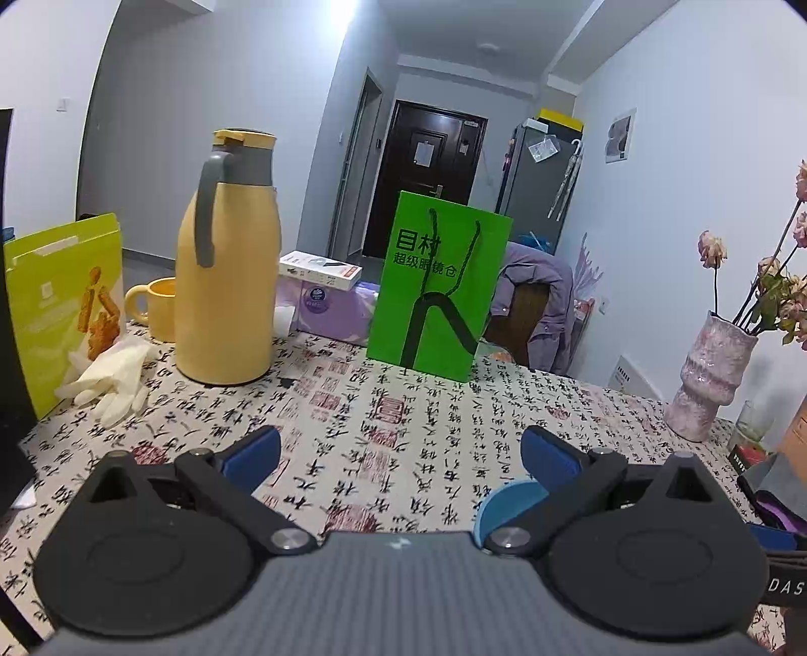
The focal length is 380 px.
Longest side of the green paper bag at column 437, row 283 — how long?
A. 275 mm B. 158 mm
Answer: A.
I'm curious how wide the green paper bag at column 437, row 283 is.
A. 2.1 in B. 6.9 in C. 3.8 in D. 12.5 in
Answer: B.
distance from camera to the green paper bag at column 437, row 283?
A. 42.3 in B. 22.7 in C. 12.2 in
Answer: B.
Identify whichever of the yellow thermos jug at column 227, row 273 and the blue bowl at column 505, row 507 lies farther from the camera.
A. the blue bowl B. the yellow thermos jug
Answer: B.
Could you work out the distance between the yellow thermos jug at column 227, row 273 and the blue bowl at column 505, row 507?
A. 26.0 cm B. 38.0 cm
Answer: B.
